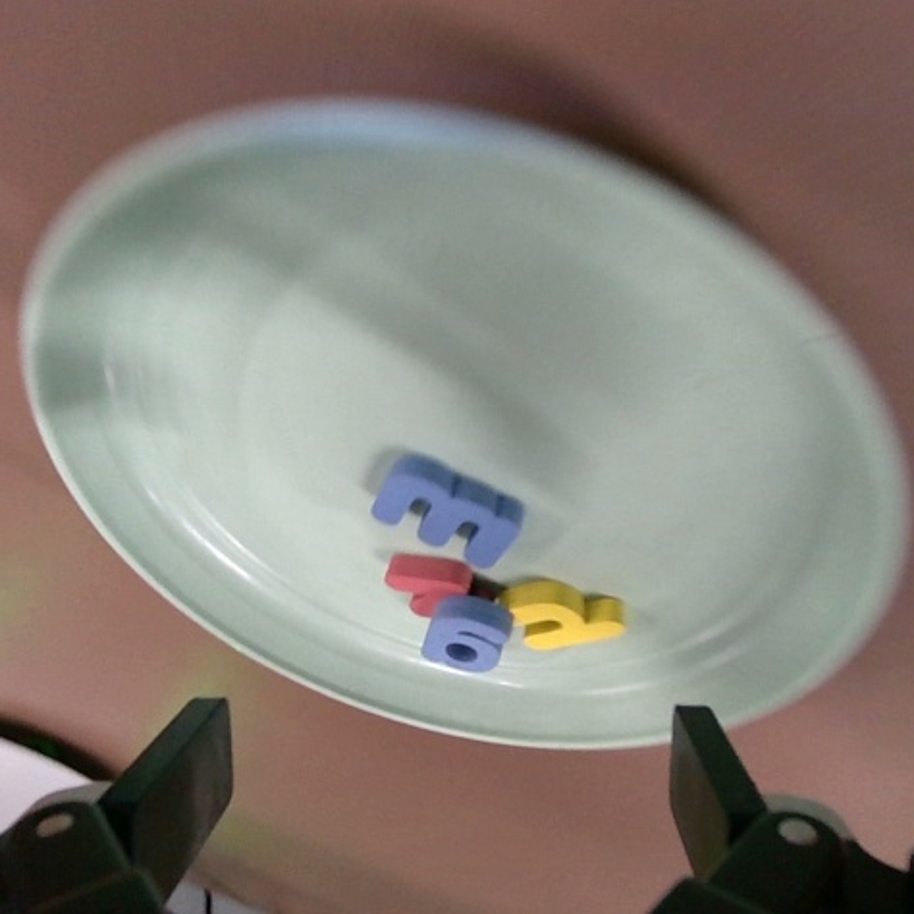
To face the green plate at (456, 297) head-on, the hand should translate 0.1 centimetres to the right and 9.6 centimetres up.
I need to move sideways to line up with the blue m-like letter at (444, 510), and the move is 0.4 centimetres to the left.
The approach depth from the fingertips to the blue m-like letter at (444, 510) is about 3.1 centimetres.
